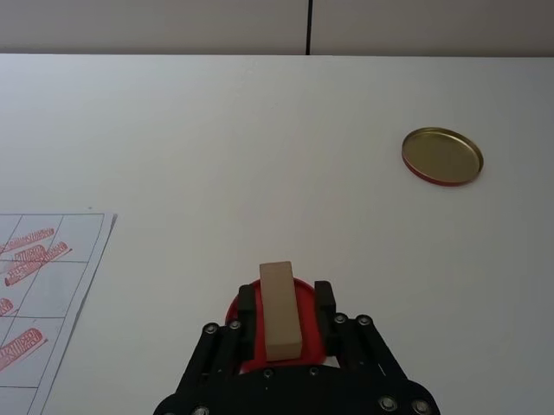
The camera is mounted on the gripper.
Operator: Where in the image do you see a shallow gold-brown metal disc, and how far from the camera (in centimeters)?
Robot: (x=442, y=156), 27.3 cm
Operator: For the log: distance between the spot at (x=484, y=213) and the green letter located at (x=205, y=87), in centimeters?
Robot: green letter not found
